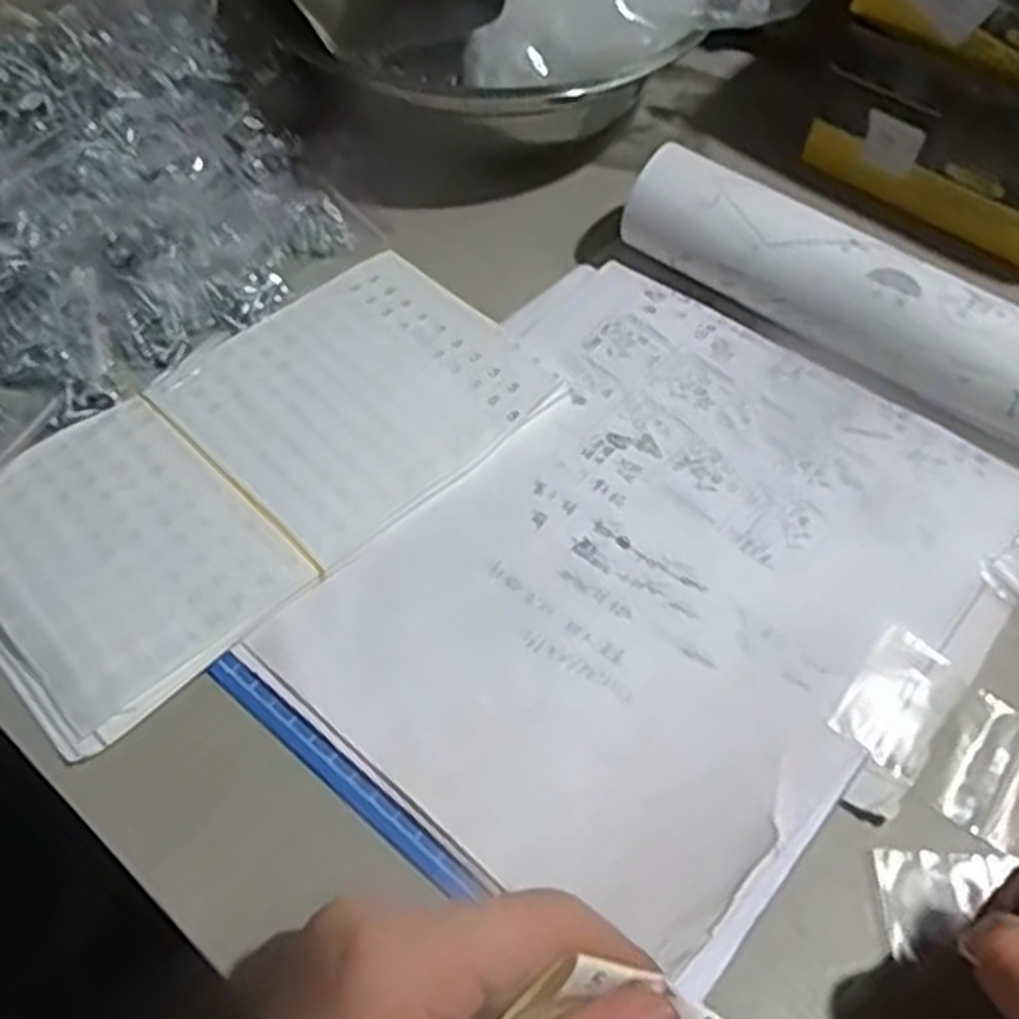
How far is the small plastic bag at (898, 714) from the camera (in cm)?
35.2
